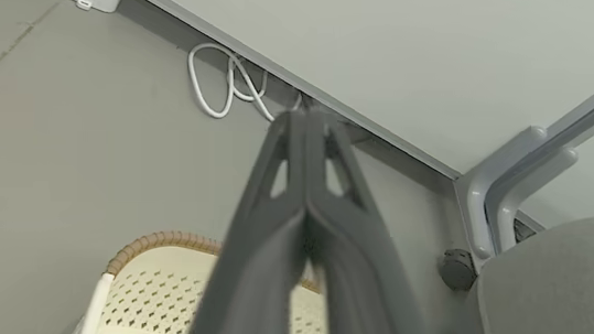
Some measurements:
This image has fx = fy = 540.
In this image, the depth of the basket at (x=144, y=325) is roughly 53.8 cm.
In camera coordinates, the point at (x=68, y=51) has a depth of 70.3 cm.
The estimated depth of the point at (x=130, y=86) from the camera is 73.2 cm.
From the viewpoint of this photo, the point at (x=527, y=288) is 65.9 cm away.
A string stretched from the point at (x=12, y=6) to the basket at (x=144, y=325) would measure 45.2 cm.
